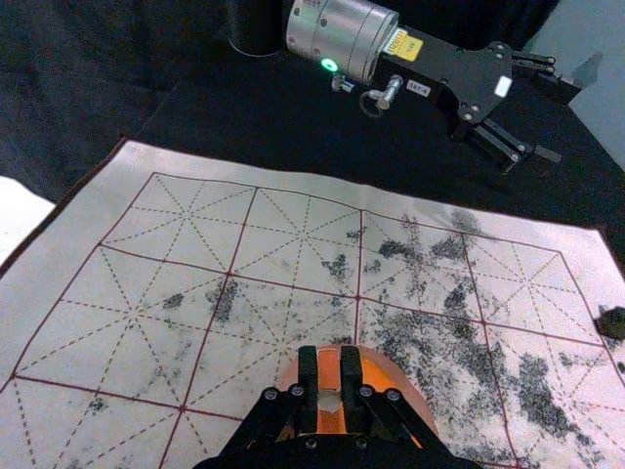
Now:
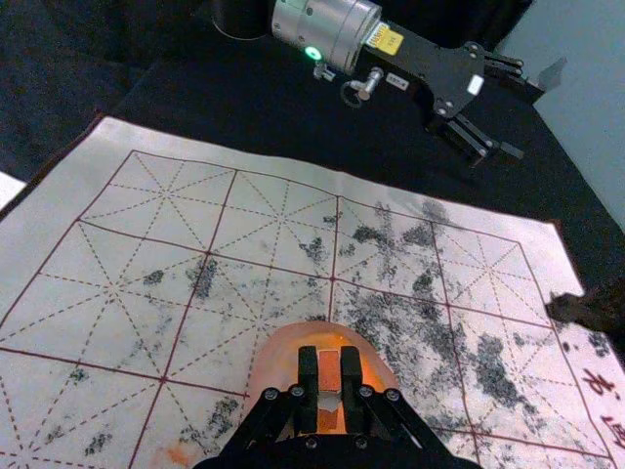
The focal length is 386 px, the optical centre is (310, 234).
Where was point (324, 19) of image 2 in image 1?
[339, 29]
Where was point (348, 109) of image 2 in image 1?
[369, 120]
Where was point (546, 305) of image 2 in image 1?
[595, 320]
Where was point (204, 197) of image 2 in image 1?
[224, 217]
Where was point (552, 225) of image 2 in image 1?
[597, 232]
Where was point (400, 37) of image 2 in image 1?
[420, 42]
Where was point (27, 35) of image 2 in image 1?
[62, 68]
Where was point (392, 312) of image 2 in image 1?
[422, 331]
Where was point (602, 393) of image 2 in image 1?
out of view
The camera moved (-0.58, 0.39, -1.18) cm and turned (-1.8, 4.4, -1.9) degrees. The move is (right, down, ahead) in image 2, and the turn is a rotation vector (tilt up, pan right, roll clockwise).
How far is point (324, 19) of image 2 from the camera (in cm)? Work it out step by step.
In image 1: (339, 29)
Lens distortion: small
With the camera's turn undone = (339, 29) rotated by (1.8, -4.4, 1.9) degrees = (317, 15)
Disparity in x = 317 − 324 = -7 px, too small to triangulate
Depth by eye ≈ 29.5 cm
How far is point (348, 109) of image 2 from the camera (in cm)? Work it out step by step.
In image 1: (369, 120)
Lens distortion: small
With the camera's turn undone = (369, 120) rotated by (1.8, -4.4, 1.9) degrees = (343, 109)
Disparity in x = 343 − 348 = -5 px, too small to triangulate
Depth by eye ≈ 49.4 cm
